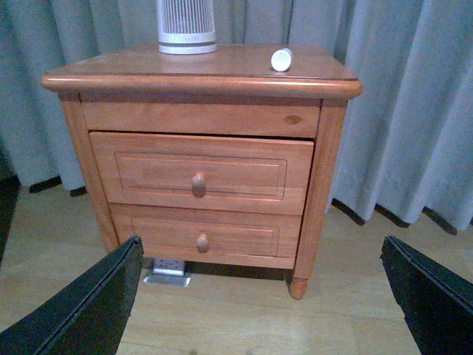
Could you tell me how long the drawer seen at (199, 173) is in the real world? Measure in centimetres. Just the number.
=> 37.0
Find the depth of the nightstand seen at (325, 148). Measure in centimetres. Just the number.
=> 46.7
How far does the drawer seen at (199, 173) sit from the nightstand seen at (325, 148)? Measure in centimetres. Just the number.
=> 21.4
Identify the one closer to the camera: the drawer seen at (199, 173) or the white power strip seen at (169, 270).
=> drawer
